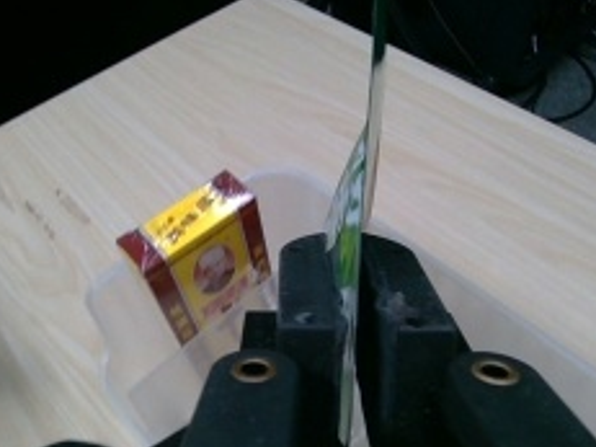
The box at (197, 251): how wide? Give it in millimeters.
A grasp on the box at (197, 251) requires a jaw opening of about 56 millimeters.
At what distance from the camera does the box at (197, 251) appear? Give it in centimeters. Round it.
The camera is separated from the box at (197, 251) by 24 centimeters.
